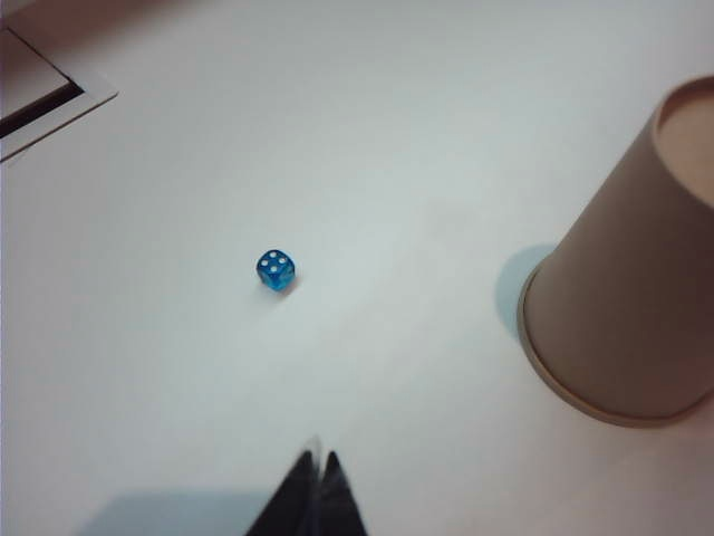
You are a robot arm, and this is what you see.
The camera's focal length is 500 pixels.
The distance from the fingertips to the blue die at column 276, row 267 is 11.5 cm.
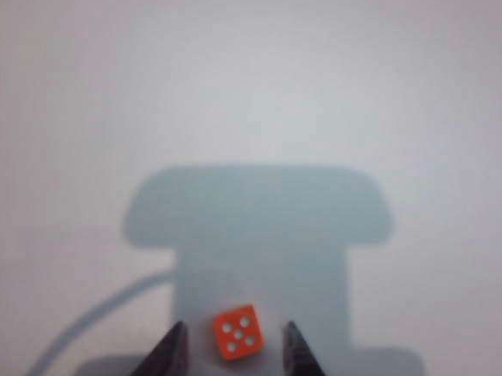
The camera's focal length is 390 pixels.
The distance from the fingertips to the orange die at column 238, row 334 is 1.5 cm.
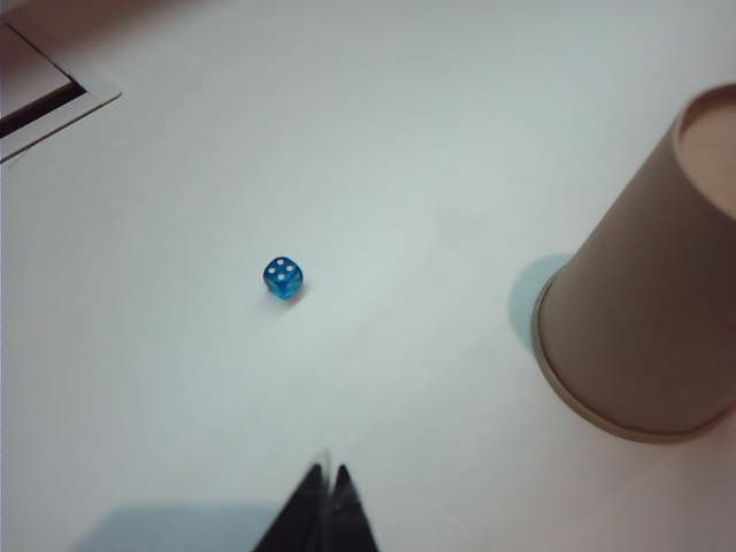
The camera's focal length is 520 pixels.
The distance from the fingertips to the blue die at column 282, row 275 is 11.5 cm.
